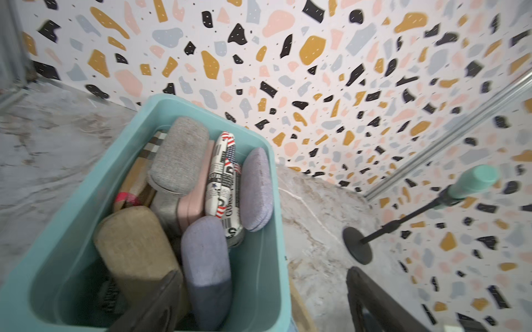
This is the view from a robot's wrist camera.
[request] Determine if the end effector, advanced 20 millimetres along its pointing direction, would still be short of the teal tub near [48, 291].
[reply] Yep
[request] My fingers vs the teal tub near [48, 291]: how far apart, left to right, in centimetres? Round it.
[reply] Left 17 centimetres
